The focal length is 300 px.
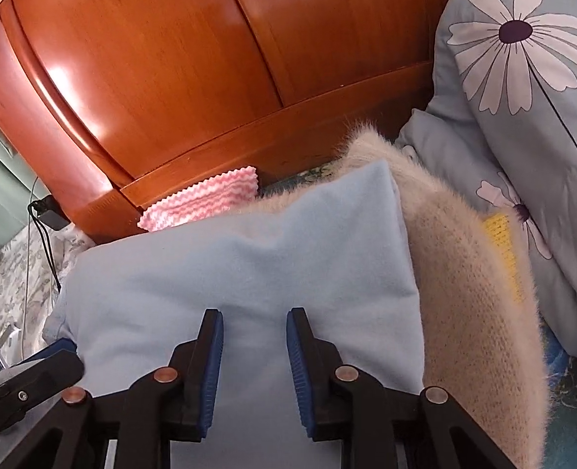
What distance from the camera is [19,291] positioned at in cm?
44.9

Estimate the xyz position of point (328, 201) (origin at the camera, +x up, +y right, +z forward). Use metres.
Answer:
(0.013, 0.016, 0.116)

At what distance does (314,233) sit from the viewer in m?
0.117

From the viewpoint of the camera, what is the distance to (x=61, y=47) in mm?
251

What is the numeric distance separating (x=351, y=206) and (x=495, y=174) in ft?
1.005

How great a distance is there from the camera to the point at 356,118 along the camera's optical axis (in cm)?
44.3

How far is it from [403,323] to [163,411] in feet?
0.278

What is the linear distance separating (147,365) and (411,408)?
4.11 inches

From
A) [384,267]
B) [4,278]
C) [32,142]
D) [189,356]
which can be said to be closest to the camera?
[189,356]

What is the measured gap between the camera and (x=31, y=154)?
346 mm

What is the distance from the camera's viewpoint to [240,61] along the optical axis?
34.0cm

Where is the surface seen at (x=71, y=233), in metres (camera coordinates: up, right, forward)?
(0.004, -0.406, 0.466)

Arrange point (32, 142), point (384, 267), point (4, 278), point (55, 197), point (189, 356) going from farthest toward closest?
point (4, 278) → point (55, 197) → point (32, 142) → point (384, 267) → point (189, 356)

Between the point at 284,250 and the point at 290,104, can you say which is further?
the point at 290,104

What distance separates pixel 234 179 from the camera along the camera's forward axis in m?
0.463

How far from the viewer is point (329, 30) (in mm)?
330

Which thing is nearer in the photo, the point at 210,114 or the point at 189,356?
the point at 189,356

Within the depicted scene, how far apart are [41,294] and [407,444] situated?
60.0 centimetres

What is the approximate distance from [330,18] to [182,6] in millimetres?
185

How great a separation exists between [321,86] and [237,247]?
357mm

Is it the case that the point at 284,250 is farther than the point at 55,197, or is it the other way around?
the point at 55,197

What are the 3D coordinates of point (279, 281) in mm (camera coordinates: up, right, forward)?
(-18, -3, 118)

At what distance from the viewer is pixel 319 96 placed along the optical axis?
0.404 metres
